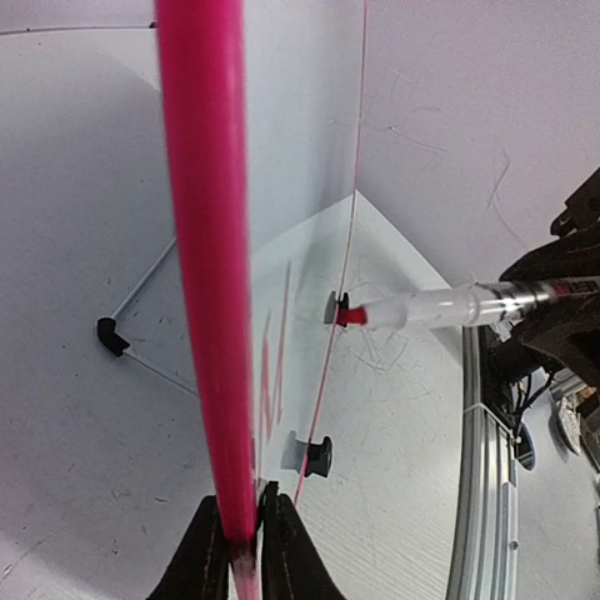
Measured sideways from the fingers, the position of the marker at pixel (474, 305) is 51 mm to the right.
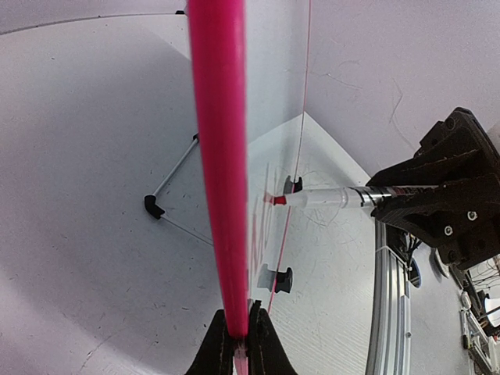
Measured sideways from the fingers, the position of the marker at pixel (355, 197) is 54 mm to the right.
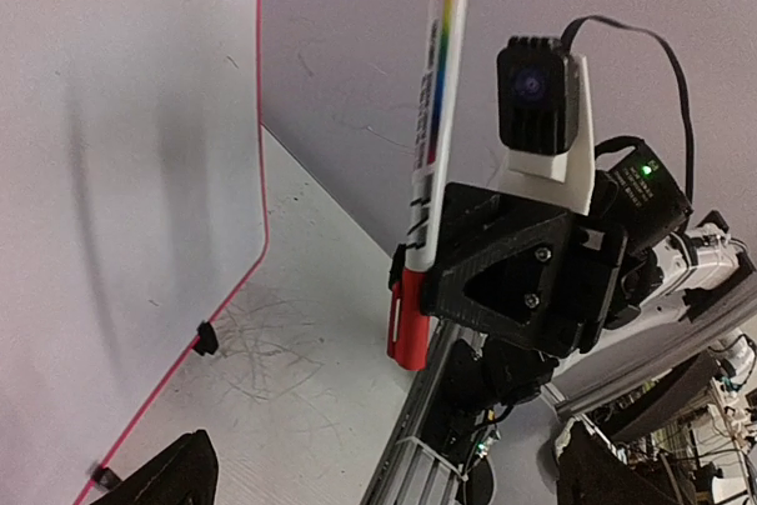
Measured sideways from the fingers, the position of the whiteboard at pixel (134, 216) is 165 mm to the left.
